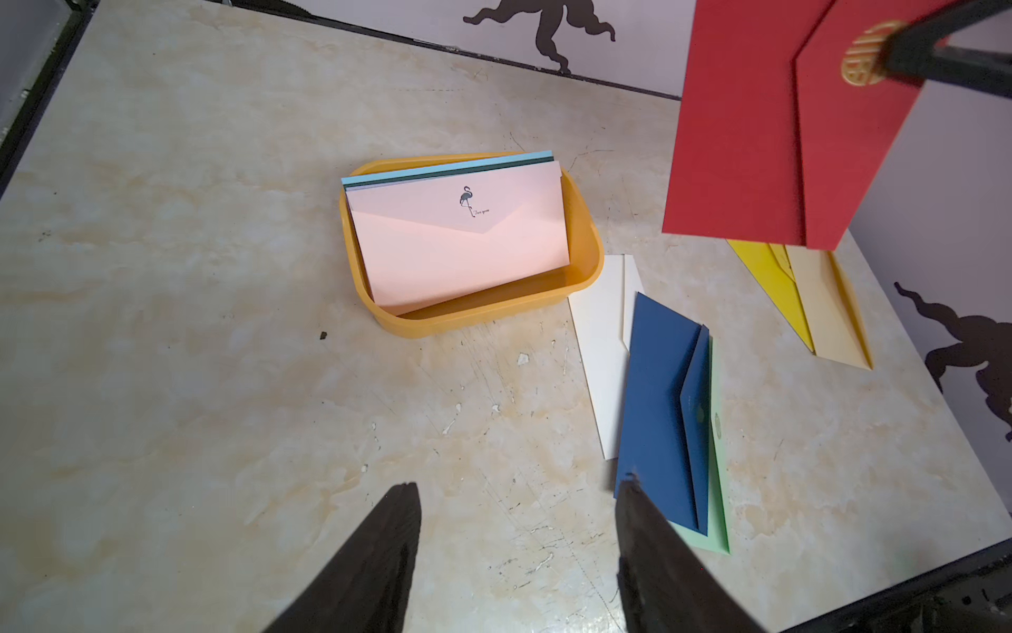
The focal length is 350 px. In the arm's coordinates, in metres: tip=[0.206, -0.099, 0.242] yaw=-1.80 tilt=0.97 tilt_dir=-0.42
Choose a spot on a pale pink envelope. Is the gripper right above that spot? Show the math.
Pale pink envelope: pixel (448, 240)
Going straight down, the gripper lands at: (437, 498)
Error right in the image ≈ -0.014 m, after correcting for the viewing angle (in raw pixels, the point is right of the landing spot)
Error up in the image ≈ 0.199 m
Image right, in the arm's axes = (cos(yaw), sin(yaw)) = (cos(-1.80), sin(-1.80)) = (-0.227, -0.974)
Image up, in the arm's axes = (-sin(yaw), cos(yaw)) = (0.974, -0.227)
Move = error right * image right + error up * image up = -0.014 * (-0.227, -0.974) + 0.199 * (0.974, -0.227) = (0.197, -0.032) m
New position = tip + move = (0.206, -0.099) + (0.197, -0.032) = (0.403, -0.131) m
Length of the move = sqrt(0.197^2 + (-0.032)^2) = 0.200 m
Lined up (within 0.02 m)? 0.200 >= 0.02, so no
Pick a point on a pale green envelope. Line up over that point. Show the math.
Pale green envelope: pixel (714, 542)
Going straight down, the gripper lands at: (437, 498)
Error right in the image ≈ 0.274 m
Error up in the image ≈ -0.037 m
Image right, in the arm's axes = (cos(yaw), sin(yaw)) = (cos(-1.80), sin(-1.80)) = (-0.227, -0.974)
Image up, in the arm's axes = (-sin(yaw), cos(yaw)) = (0.974, -0.227)
Move = error right * image right + error up * image up = 0.274 * (-0.227, -0.974) + (-0.037) * (0.974, -0.227) = (-0.098, -0.258) m
New position = tip + move = (0.206, -0.099) + (-0.098, -0.258) = (0.108, -0.357) m
Length of the move = sqrt((-0.098)^2 + (-0.258)^2) = 0.276 m
Lined up before moving (within 0.02 m)? 0.276 >= 0.02, so no
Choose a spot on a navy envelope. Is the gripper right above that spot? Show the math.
Navy envelope: pixel (665, 447)
Going straight down, the gripper lands at: (437, 498)
Error right in the image ≈ 0.231 m
Error up in the image ≈ 0.045 m
Image right, in the arm's axes = (cos(yaw), sin(yaw)) = (cos(-1.80), sin(-1.80)) = (-0.227, -0.974)
Image up, in the arm's axes = (-sin(yaw), cos(yaw)) = (0.974, -0.227)
Move = error right * image right + error up * image up = 0.231 * (-0.227, -0.974) + 0.045 * (0.974, -0.227) = (-0.009, -0.235) m
New position = tip + move = (0.206, -0.099) + (-0.009, -0.235) = (0.197, -0.334) m
Length of the move = sqrt((-0.009)^2 + (-0.235)^2) = 0.235 m
Lined up (within 0.02 m)? 0.235 >= 0.02, so no
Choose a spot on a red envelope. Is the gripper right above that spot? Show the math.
Red envelope: pixel (792, 115)
Going straight down, the gripper lands at: (437, 498)
Error right in the image ≈ 0.159 m
Error up in the image ≈ 0.179 m
Image right, in the arm's axes = (cos(yaw), sin(yaw)) = (cos(-1.80), sin(-1.80)) = (-0.227, -0.974)
Image up, in the arm's axes = (-sin(yaw), cos(yaw)) = (0.974, -0.227)
Move = error right * image right + error up * image up = 0.159 * (-0.227, -0.974) + 0.179 * (0.974, -0.227) = (0.138, -0.195) m
New position = tip + move = (0.206, -0.099) + (0.138, -0.195) = (0.344, -0.294) m
Length of the move = sqrt(0.138^2 + (-0.195)^2) = 0.239 m
Lined up (within 0.02 m)? 0.239 >= 0.02, so no
